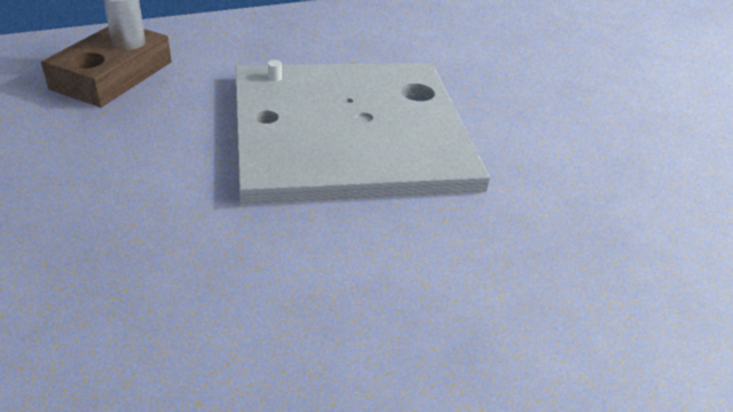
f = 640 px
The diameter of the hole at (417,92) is 27 millimetres.
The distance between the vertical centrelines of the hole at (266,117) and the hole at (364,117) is 70 millimetres.
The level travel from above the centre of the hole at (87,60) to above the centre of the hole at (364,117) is 211 millimetres.
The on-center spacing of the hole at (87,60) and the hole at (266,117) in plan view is 145 millimetres.
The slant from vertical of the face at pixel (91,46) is 90°.
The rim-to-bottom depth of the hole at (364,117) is 3 millimetres.
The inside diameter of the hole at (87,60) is 25 millimetres.
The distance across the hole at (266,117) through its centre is 17 millimetres.
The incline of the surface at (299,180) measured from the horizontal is 1°.
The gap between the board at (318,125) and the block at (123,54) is 61 millimetres.
